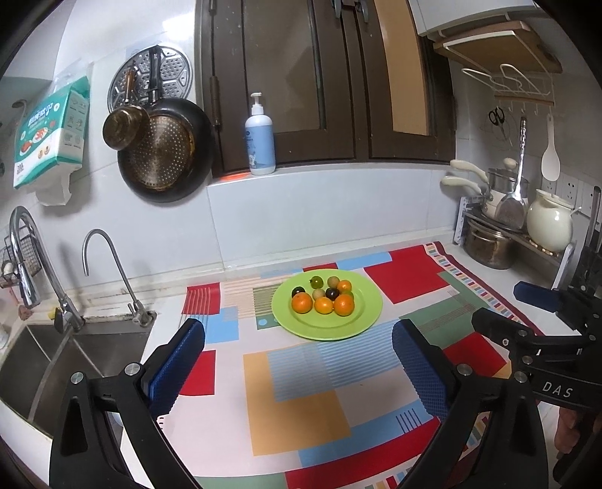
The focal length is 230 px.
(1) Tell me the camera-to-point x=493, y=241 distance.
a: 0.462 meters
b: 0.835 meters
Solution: a
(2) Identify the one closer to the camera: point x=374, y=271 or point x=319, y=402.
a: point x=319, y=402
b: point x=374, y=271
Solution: a
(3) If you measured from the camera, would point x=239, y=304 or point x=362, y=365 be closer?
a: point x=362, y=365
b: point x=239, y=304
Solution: a
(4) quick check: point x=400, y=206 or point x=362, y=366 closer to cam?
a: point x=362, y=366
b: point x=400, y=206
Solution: a
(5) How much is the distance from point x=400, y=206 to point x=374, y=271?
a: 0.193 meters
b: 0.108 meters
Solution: a
